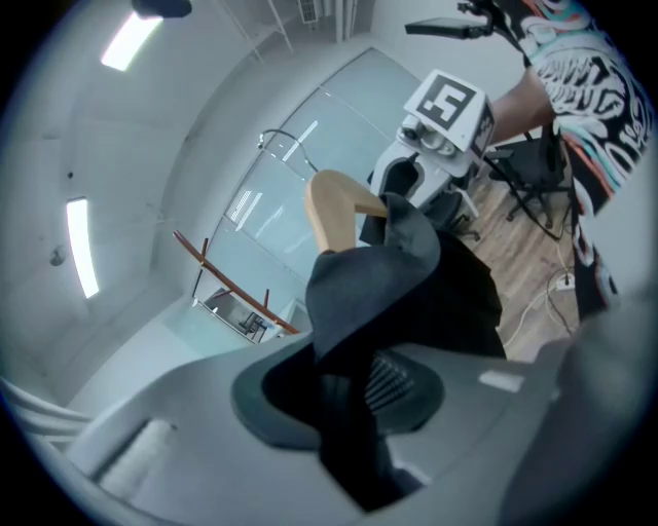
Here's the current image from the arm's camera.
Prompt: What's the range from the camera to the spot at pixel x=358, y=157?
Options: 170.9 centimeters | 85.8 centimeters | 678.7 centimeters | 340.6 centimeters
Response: 170.9 centimeters

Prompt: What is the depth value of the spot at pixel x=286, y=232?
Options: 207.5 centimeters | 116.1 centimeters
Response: 207.5 centimeters

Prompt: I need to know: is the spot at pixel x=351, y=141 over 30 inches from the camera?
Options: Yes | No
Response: Yes

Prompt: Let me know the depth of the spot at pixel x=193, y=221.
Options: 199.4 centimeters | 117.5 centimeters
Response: 199.4 centimeters

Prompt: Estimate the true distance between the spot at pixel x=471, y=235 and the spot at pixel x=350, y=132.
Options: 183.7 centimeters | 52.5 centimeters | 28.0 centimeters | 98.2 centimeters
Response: 183.7 centimeters

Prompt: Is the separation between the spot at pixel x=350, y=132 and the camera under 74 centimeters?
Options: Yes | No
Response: No

